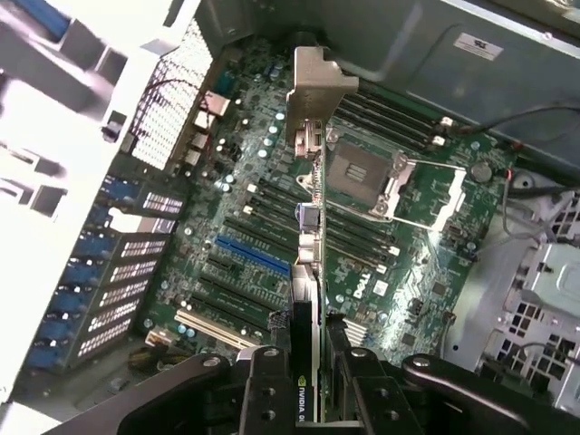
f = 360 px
Query: What distance is the surface at column 89, row 167 from the camera at? Roughly is fine.
Result: The surface at column 89, row 167 sits about 21 cm away.
Query: please estimate depth for the surface at column 91, row 324
Roughly is fine.
Result: Roughly 26 cm.
Query: please estimate depth for the surface at column 280, row 78
Roughly is fine.
Result: The depth is 36 cm.
Query: Tell me the distance between the camera and the surface at column 210, row 232. Roughly is fine.
Result: The camera is 36 cm from the surface at column 210, row 232.
Query: Roughly how far is the surface at column 280, row 78 from the surface at column 210, row 232 in the actual scene? Roughly is fine.
Result: I'd say 17 cm.
Query: Tell me the distance from the viewpoint to the surface at column 337, row 288. Roughly is fine.
Result: 35 cm.
